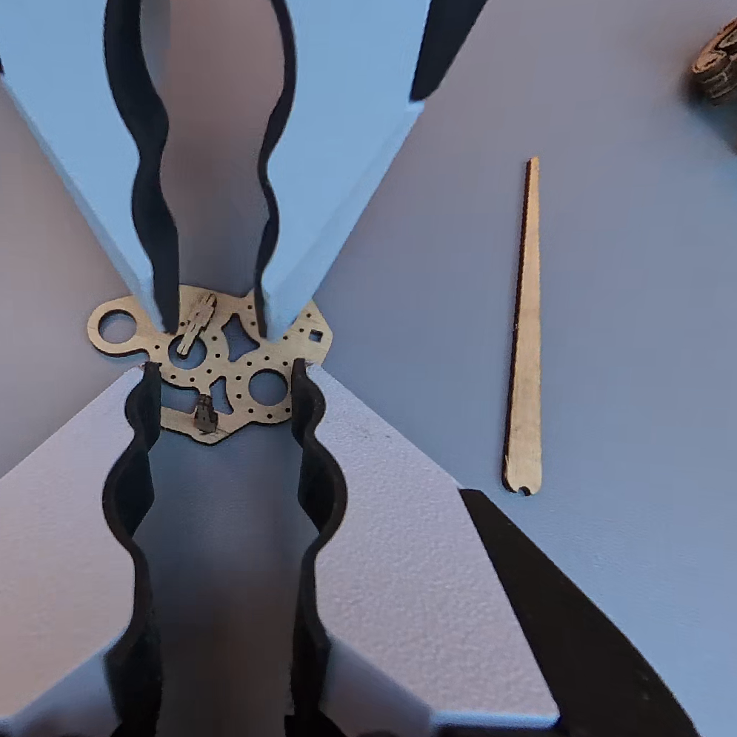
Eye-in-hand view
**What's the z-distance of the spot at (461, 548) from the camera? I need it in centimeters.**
8.7 centimeters

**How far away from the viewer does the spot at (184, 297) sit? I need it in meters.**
0.158 meters

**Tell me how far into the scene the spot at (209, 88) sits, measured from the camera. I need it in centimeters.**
19.0 centimeters

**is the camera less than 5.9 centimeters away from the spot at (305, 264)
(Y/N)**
N

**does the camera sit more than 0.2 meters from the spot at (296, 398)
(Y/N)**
N

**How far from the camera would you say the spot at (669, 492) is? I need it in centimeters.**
17.2 centimeters

